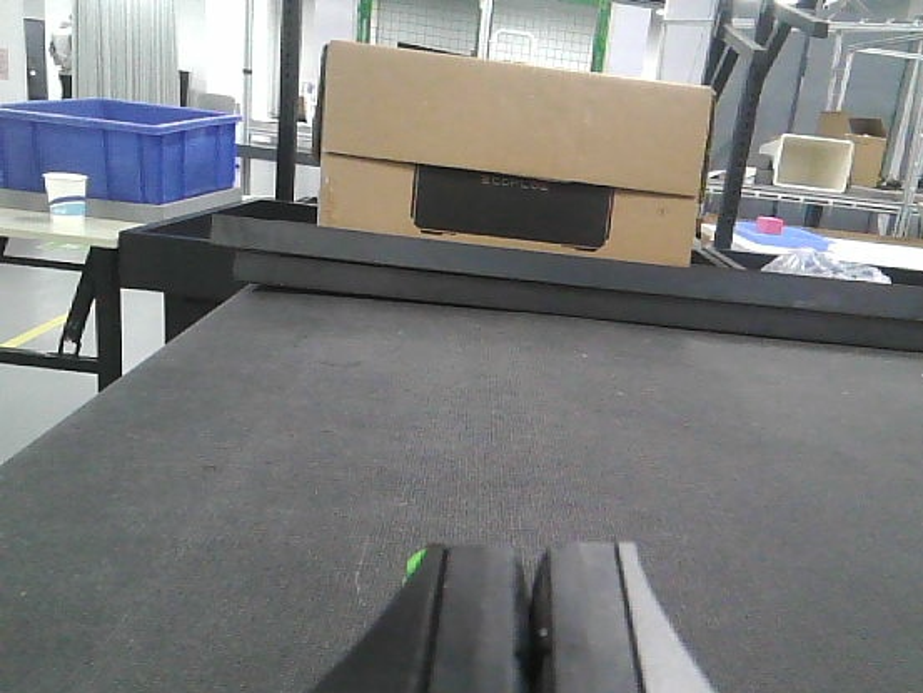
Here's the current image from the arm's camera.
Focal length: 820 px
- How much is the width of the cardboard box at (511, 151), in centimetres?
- 20.8 centimetres wide.
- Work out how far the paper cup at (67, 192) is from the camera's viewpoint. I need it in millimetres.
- About 1315 millimetres from the camera.
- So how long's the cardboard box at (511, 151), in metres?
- Somewhere around 0.443 metres.
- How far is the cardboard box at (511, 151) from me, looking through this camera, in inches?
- Close to 37.1 inches.
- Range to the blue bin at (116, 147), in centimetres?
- Maybe 136.9 centimetres.
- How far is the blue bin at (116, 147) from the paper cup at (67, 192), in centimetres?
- Roughly 11.3 centimetres.
